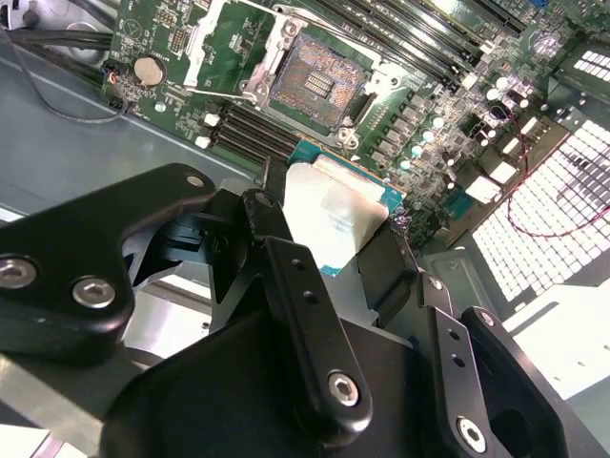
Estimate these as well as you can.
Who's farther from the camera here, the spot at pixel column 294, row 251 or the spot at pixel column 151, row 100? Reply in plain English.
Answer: Measured from the camera, the farther of the spot at pixel column 294, row 251 and the spot at pixel column 151, row 100 is the spot at pixel column 151, row 100.
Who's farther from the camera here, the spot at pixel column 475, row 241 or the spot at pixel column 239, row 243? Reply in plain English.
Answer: Measured from the camera, the farther of the spot at pixel column 475, row 241 and the spot at pixel column 239, row 243 is the spot at pixel column 475, row 241.
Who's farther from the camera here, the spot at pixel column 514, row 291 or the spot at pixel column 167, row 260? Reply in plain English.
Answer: Measured from the camera, the farther of the spot at pixel column 514, row 291 and the spot at pixel column 167, row 260 is the spot at pixel column 514, row 291.
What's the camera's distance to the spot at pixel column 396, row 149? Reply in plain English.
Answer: The depth of the spot at pixel column 396, row 149 is 305 mm.
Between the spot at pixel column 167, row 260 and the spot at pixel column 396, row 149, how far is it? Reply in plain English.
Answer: The actual distance between the spot at pixel column 396, row 149 and the spot at pixel column 167, row 260 is close to 240 mm.
